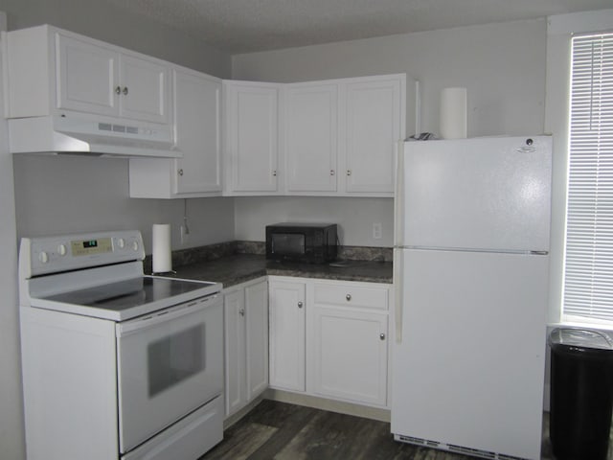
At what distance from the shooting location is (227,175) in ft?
10.9

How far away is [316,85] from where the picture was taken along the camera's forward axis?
334 cm

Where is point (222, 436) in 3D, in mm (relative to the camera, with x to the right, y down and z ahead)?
(-468, 1152, 2770)

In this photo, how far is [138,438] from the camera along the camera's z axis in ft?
7.00

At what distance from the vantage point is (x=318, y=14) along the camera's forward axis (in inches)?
117

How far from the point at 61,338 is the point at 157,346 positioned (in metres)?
0.41

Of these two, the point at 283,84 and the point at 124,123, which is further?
the point at 283,84

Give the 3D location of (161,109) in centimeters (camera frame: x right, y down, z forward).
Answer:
(-79, -66, 271)

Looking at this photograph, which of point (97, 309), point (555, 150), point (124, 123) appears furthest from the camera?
point (555, 150)

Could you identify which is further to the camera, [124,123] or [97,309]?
[124,123]

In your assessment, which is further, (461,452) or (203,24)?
(203,24)

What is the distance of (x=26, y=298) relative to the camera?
226cm

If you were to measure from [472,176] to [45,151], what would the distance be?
6.61 ft

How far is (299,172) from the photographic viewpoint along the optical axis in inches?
136

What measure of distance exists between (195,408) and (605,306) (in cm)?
252

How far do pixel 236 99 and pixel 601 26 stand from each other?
7.45 ft

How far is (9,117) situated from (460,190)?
2.16m

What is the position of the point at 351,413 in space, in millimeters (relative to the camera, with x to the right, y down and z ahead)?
(290, 1170, 3164)

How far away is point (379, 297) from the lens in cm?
294

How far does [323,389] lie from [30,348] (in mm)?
1684

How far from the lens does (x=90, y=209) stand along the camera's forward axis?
8.77 ft

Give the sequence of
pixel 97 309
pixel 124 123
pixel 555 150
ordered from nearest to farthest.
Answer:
1. pixel 97 309
2. pixel 124 123
3. pixel 555 150

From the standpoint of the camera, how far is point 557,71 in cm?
306
